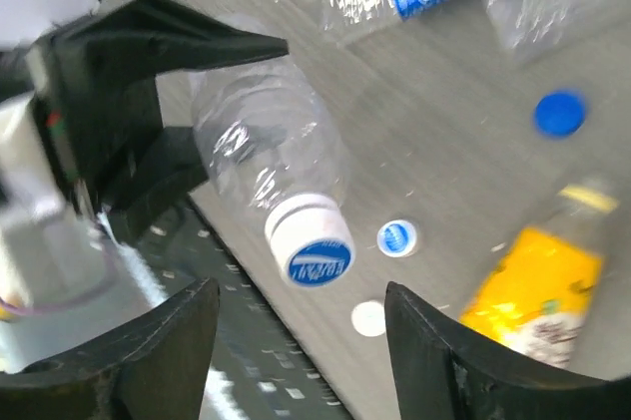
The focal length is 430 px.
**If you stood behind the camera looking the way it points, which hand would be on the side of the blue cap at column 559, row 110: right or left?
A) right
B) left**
A

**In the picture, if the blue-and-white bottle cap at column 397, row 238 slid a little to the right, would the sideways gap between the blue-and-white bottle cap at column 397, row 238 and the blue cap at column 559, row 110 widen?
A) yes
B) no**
B

